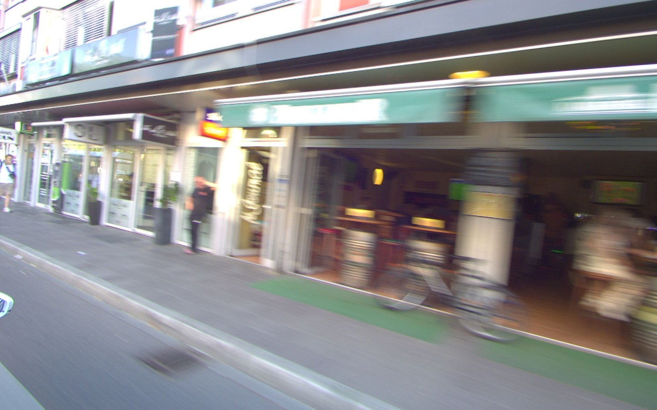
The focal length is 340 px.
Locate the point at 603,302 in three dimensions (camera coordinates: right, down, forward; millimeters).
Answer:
(3385, 1058, 4186)

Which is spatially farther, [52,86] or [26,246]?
[52,86]

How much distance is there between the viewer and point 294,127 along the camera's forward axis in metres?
3.84

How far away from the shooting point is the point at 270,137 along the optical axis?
6547 millimetres

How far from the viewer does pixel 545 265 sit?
11.1 meters

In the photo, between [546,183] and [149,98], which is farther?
[546,183]

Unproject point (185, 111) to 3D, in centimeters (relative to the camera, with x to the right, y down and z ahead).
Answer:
(-325, -224, 762)

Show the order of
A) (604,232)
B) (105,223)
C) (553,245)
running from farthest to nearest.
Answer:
(553,245) > (105,223) > (604,232)

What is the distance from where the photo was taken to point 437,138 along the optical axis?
479 centimetres

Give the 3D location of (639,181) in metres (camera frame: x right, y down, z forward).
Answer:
(8.82, -0.91, 9.62)

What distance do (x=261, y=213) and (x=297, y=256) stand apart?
2.15m

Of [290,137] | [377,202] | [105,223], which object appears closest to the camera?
[290,137]

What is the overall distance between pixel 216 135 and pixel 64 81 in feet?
18.9

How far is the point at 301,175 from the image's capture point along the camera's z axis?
6082mm

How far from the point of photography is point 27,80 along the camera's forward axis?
9.82m

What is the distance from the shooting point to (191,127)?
7688 millimetres

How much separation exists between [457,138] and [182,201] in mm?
6128

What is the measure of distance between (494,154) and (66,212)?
12471 millimetres

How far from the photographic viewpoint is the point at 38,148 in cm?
1192

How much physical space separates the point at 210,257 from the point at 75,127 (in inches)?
221

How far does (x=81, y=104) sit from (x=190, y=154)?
3.27m

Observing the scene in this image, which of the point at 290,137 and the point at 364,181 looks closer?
the point at 290,137

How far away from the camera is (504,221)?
4293 mm
